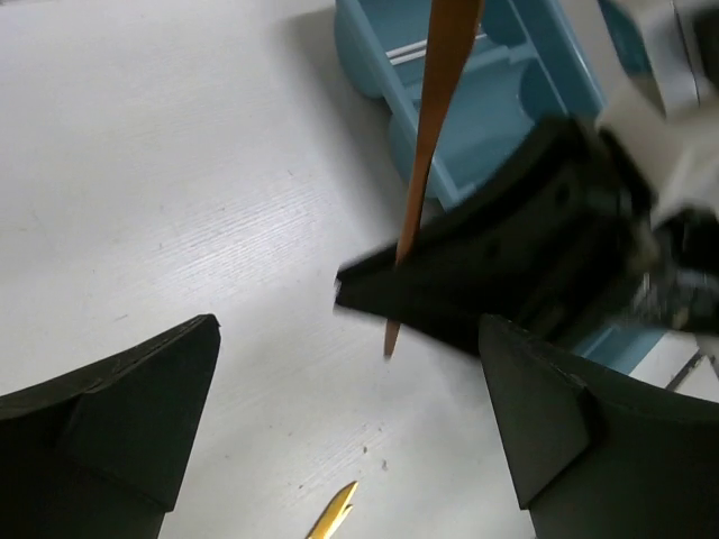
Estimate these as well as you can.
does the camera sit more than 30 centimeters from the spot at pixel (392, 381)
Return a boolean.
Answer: true
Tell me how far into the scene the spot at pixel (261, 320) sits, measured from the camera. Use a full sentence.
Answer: The distance between the lens and the spot at pixel (261, 320) is 40.7 centimeters.
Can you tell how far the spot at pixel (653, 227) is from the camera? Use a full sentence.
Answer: From the viewpoint of this photo, the spot at pixel (653, 227) is 16.4 centimeters away.
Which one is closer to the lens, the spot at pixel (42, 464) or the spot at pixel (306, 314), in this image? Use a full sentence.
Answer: Of the spot at pixel (42, 464) and the spot at pixel (306, 314), nearest the camera position is the spot at pixel (42, 464).
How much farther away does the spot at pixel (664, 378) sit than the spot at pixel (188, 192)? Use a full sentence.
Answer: The offset in depth of the spot at pixel (664, 378) relative to the spot at pixel (188, 192) is 25.0 centimeters.
